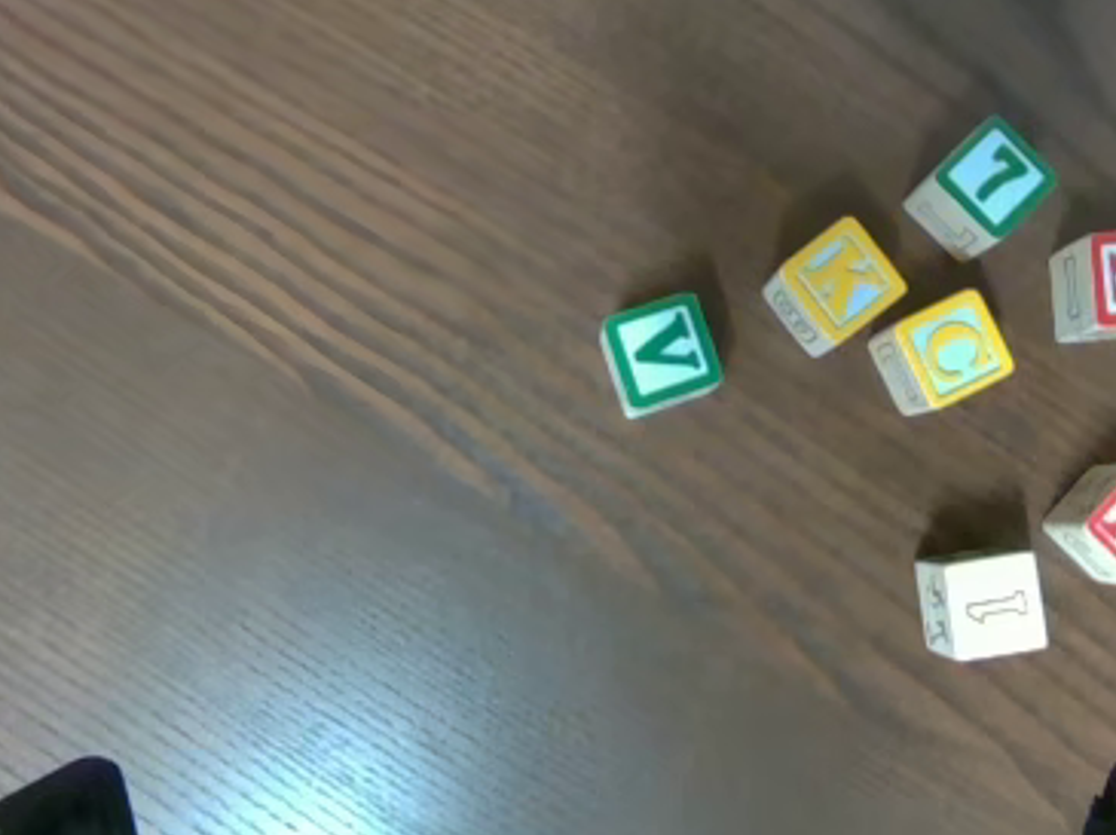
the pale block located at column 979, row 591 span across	1.4in
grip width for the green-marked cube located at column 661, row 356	1.3in
